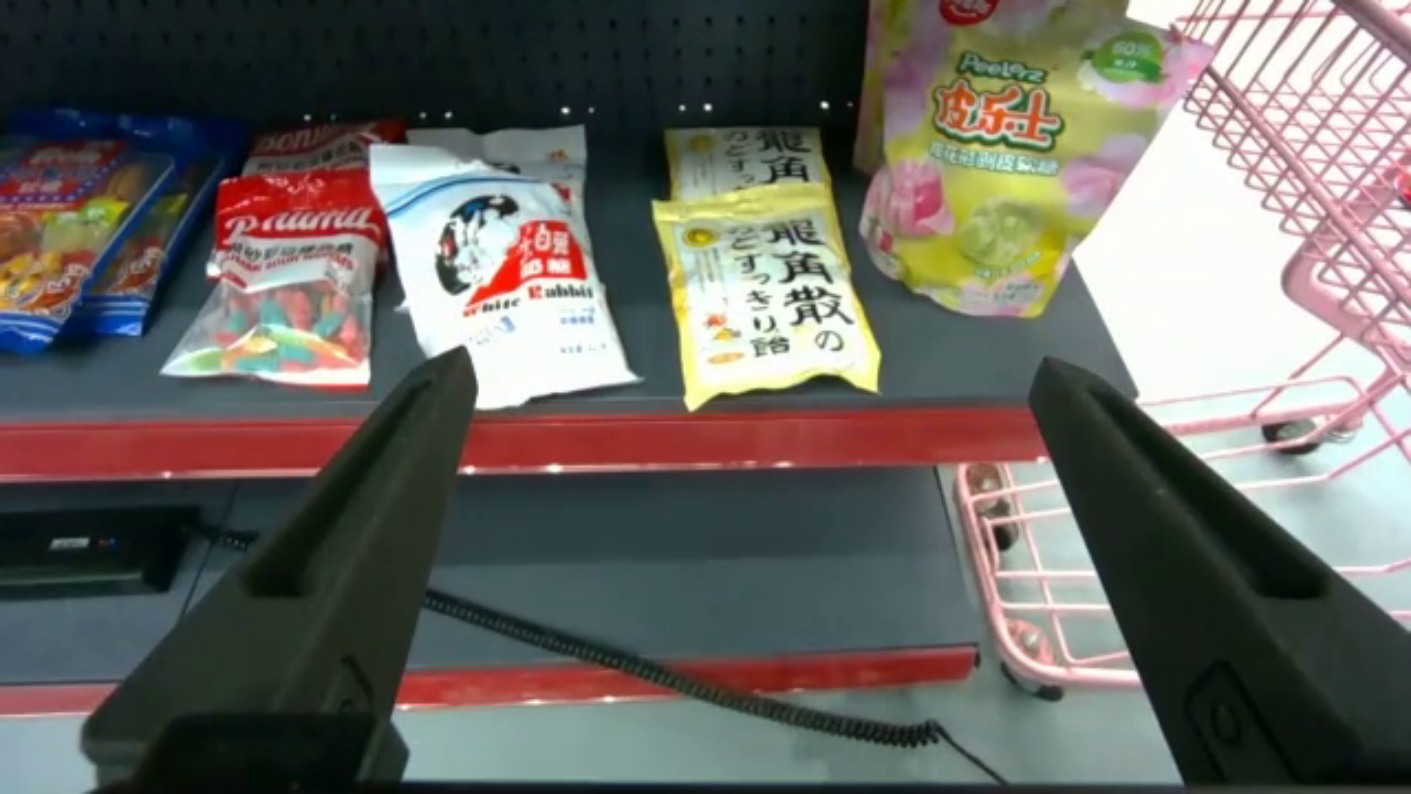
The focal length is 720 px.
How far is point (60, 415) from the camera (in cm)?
44.1
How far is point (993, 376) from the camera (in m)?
0.475
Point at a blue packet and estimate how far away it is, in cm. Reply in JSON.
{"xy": [84, 179], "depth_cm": 52.5}
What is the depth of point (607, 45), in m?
0.556
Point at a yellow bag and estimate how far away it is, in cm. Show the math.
Pixel: (772, 320)
Edges: (675, 312), (849, 283)
Size in pixels = sqrt((849 - 675)**2 + (312 - 283)**2) = 176 px
Actual size ~ 11.9 cm
Depth = focal length * actual size / size in pixels = 720 * 11.9 / 176 = 48.7 cm
